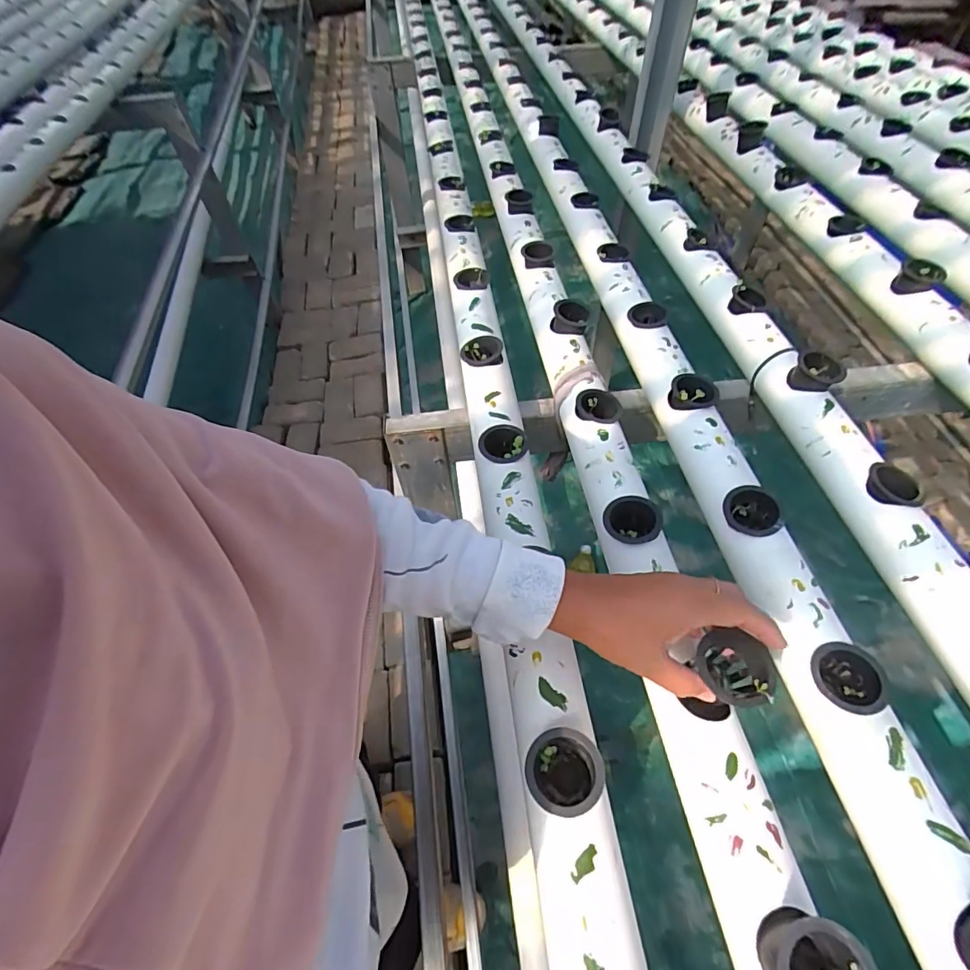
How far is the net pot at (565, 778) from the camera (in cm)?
35.8
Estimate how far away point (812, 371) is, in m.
0.539
